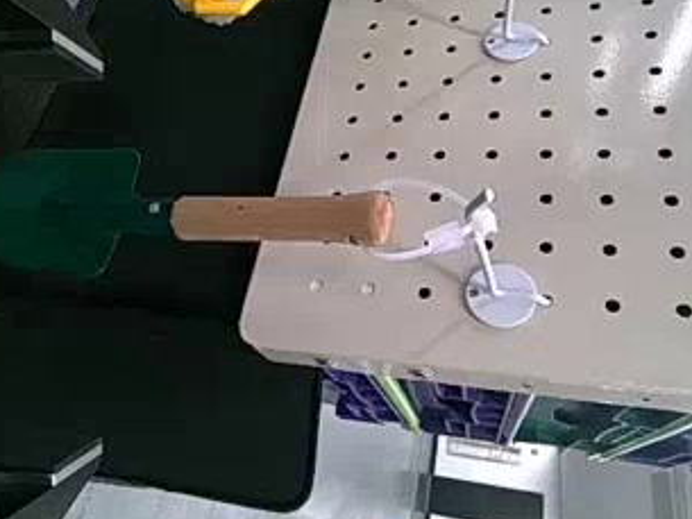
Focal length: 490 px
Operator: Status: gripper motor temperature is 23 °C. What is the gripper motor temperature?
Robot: The gripper motor temperature is 23 °C.
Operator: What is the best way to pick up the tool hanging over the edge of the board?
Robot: Grip it by the wooden handle.
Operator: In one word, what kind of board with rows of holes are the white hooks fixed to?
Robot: Pegboard
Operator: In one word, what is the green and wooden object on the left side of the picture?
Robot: Trowel
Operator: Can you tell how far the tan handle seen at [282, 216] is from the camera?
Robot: 0.181 meters
